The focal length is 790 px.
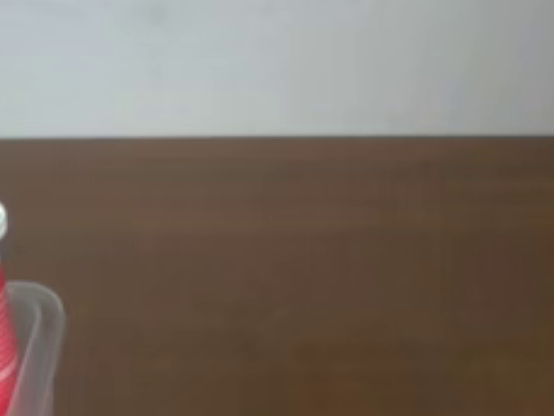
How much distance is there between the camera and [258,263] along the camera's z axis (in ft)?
1.523

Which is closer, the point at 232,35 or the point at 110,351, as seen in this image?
the point at 110,351

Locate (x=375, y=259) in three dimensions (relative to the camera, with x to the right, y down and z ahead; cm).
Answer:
(5.9, 3.1, 46.8)

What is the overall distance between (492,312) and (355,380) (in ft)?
0.310

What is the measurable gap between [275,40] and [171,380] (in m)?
0.312

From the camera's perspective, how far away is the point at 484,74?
612 millimetres

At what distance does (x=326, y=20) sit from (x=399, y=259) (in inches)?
8.43

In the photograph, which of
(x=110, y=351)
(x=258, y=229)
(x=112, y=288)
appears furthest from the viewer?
(x=258, y=229)

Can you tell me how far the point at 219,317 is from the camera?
0.417 meters

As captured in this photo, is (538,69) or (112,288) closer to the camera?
(112,288)

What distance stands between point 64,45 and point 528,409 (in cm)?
42.7

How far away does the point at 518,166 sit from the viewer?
0.578m

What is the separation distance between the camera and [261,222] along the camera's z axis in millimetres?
510

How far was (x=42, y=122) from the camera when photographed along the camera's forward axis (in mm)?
629

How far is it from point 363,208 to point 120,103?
0.220m

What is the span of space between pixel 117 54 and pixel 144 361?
0.296 m

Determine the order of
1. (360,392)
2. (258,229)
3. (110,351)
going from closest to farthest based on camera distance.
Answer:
(360,392) < (110,351) < (258,229)

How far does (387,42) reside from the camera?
0.601 m

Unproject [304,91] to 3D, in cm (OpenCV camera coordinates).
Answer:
(2.2, -9.0, 61.8)

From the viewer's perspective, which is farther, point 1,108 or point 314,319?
point 1,108

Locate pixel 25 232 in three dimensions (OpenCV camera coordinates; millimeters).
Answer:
(-159, 16, 499)

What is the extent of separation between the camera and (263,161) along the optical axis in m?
0.590

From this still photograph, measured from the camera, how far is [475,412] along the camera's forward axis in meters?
0.350
